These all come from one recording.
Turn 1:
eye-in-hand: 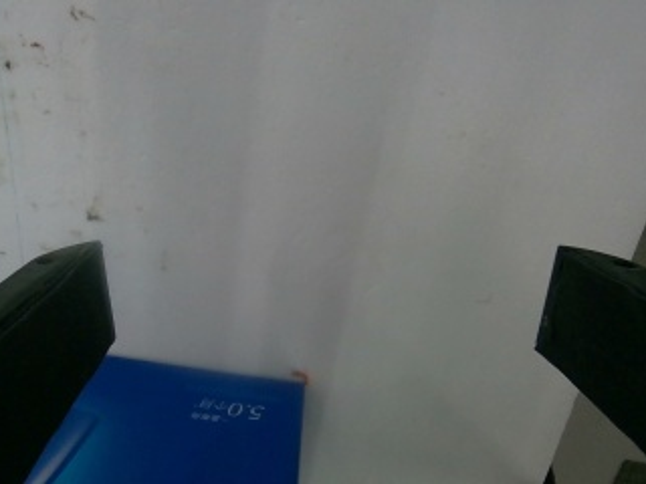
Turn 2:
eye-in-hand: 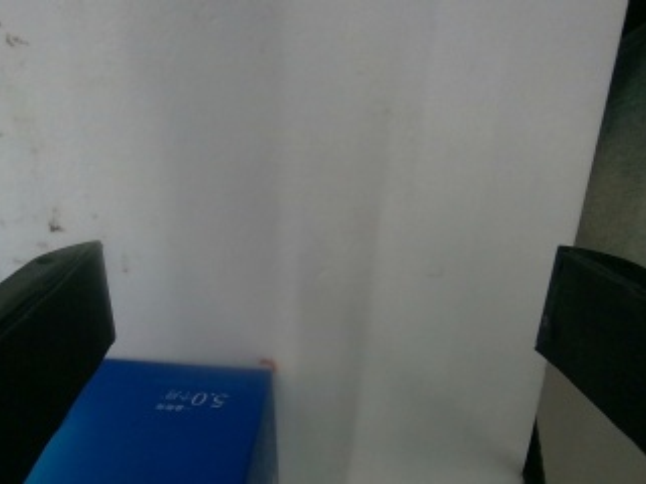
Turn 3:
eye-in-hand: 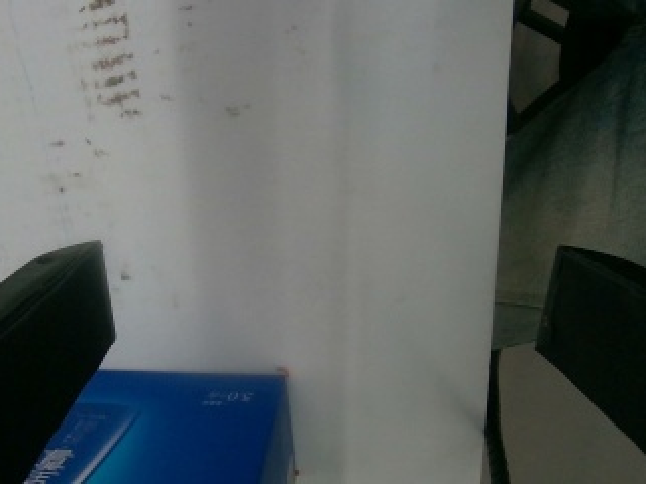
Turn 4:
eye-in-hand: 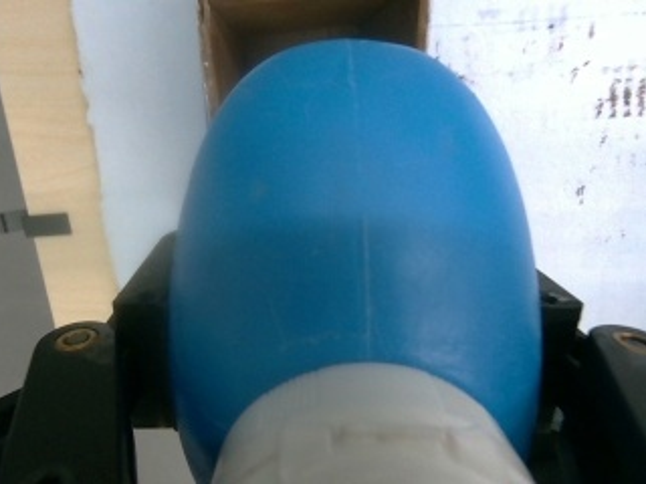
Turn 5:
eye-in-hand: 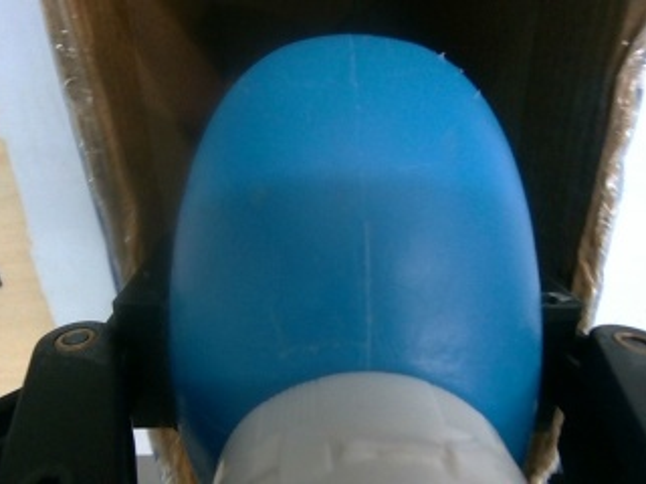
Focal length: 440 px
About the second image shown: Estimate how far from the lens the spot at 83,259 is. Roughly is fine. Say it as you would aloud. Eight centimetres.
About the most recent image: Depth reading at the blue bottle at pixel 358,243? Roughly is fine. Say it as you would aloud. Seven centimetres.
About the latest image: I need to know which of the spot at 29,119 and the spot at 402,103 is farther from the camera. The spot at 29,119.
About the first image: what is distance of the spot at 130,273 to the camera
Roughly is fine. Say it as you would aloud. Twenty-one centimetres.
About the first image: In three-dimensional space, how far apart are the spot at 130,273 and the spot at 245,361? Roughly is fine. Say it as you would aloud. Eight centimetres.
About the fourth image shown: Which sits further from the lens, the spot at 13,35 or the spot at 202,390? The spot at 13,35.
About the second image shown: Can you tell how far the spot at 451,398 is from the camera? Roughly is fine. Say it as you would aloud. Twenty-four centimetres.
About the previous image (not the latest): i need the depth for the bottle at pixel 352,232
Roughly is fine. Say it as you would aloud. Seven centimetres.
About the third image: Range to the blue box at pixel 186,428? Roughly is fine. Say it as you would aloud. Twenty-seven centimetres.
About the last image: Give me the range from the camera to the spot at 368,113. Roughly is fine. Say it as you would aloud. Seven centimetres.
